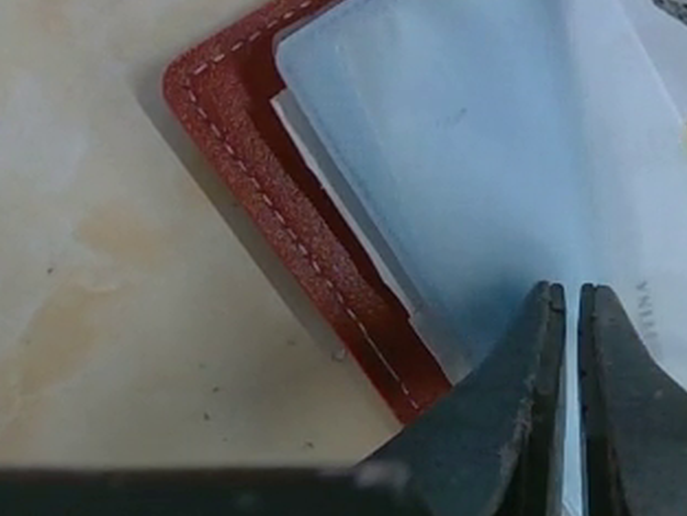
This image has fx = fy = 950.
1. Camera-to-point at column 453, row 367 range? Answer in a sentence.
I'd say 14.7 centimeters.
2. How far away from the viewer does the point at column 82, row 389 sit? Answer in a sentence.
I'd say 14.3 centimeters.
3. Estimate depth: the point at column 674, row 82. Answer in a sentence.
It's roughly 14.8 centimeters from the lens.
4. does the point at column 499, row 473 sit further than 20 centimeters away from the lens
No
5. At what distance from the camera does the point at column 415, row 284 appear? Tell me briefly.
About 14.3 centimeters from the camera.
